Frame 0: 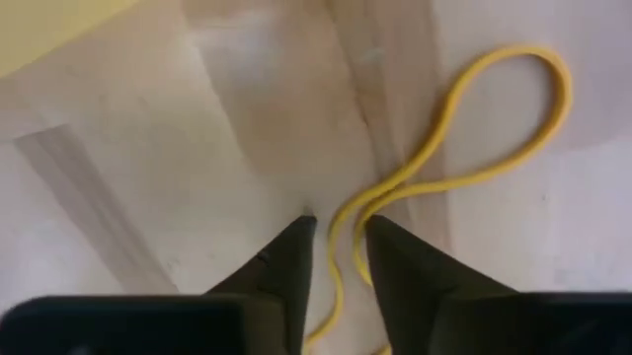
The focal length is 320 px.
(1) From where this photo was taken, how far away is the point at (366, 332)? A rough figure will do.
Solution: I'd say 4 inches.
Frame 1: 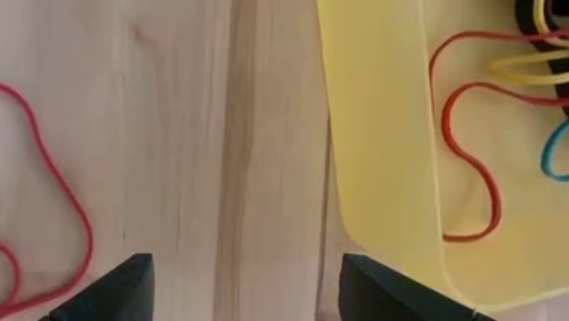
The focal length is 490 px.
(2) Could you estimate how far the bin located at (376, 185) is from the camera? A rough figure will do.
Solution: The depth is 7 inches.
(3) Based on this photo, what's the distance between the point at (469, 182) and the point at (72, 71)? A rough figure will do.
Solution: They're about 7 inches apart.
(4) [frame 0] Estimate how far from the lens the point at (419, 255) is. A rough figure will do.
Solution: Roughly 3 inches from the viewpoint.
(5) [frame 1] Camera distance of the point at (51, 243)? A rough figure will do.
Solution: It's about 6 inches away.
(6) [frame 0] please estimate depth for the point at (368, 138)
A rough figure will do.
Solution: It's about 3 inches away.
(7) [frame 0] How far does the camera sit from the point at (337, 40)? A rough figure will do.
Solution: It's roughly 3 inches from the lens.
